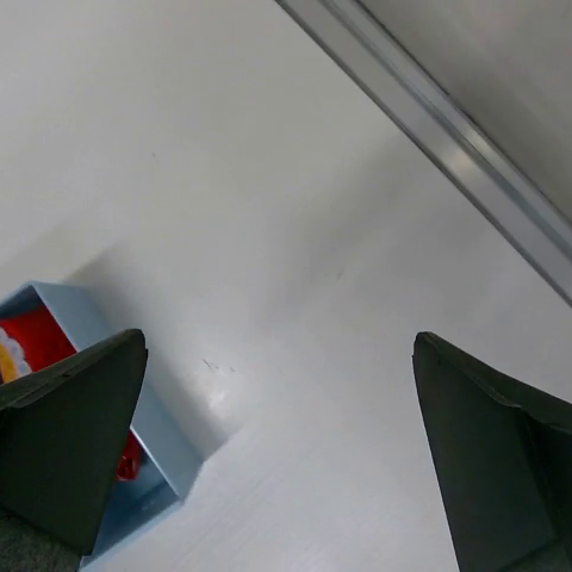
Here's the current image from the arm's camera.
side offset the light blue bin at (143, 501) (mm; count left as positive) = 107
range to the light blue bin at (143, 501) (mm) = 344
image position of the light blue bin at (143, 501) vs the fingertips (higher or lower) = lower
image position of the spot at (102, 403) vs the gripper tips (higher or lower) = lower
